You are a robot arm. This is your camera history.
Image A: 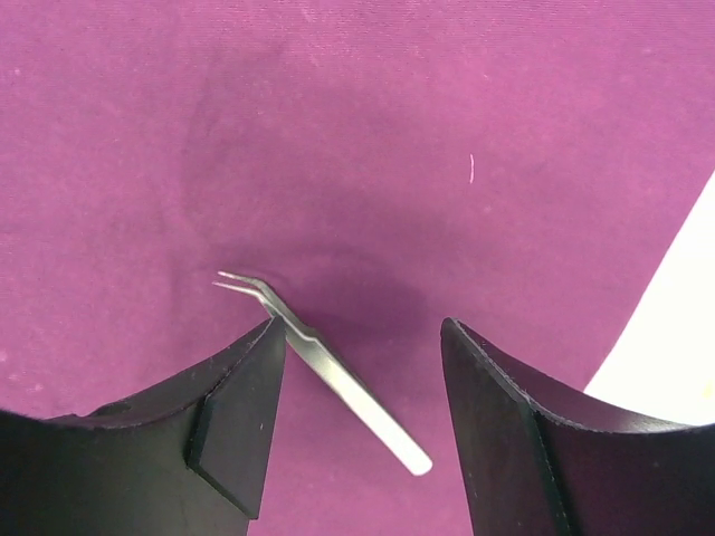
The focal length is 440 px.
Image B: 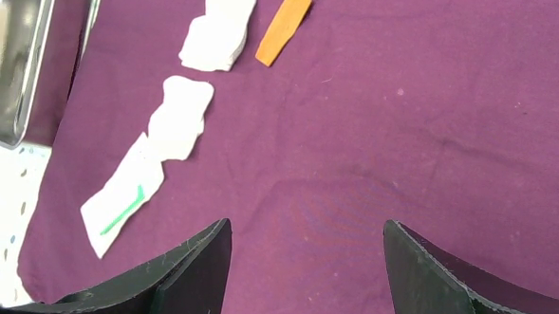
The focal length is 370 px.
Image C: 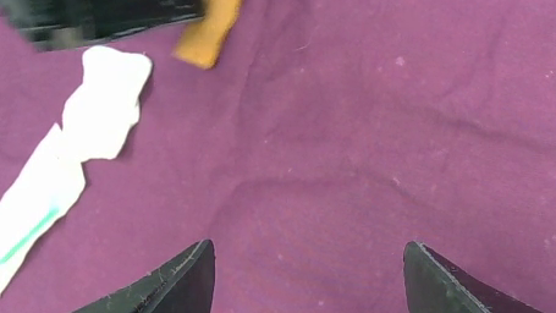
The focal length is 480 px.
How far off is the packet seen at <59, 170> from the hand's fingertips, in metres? 0.252
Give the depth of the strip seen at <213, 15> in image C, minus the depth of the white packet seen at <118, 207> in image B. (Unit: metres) -0.089
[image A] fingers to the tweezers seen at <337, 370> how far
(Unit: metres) 0.028
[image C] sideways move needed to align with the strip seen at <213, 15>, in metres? 0.055 left
